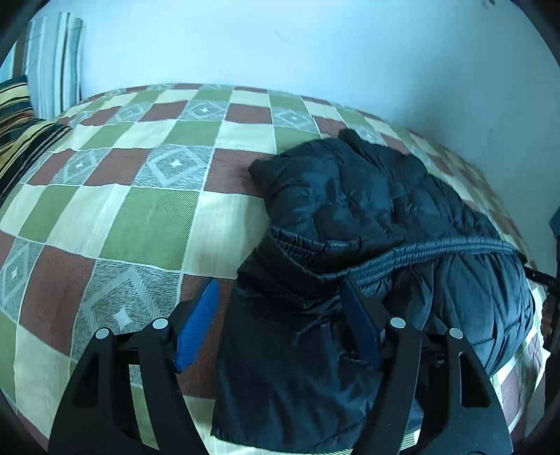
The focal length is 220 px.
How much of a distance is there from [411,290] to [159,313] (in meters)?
0.220

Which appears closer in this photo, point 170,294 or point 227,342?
point 227,342

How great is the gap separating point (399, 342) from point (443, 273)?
163 mm

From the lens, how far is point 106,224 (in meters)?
0.186

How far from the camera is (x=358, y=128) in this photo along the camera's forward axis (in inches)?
19.59

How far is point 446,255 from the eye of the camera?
18.0cm

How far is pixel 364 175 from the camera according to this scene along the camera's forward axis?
28.5 centimetres

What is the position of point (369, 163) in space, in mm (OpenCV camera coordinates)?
(147, -103, 326)

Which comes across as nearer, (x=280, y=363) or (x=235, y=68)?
(x=280, y=363)

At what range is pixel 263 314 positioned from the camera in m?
0.150

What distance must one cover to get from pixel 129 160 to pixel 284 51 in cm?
55.9

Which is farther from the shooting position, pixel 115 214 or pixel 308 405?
pixel 115 214

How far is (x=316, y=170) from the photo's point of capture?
25.3cm

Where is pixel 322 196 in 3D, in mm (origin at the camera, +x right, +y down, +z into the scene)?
(46, -32, 230)

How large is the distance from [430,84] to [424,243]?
31.26 inches

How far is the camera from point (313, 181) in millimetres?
237

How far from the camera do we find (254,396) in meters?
0.104

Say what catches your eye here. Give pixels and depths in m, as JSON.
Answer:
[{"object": "bed", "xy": [140, 217], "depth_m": 0.205}, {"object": "dark padded jacket", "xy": [367, 224], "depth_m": 0.198}, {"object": "ribbed elastic hem", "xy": [403, 257], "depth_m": 0.170}]
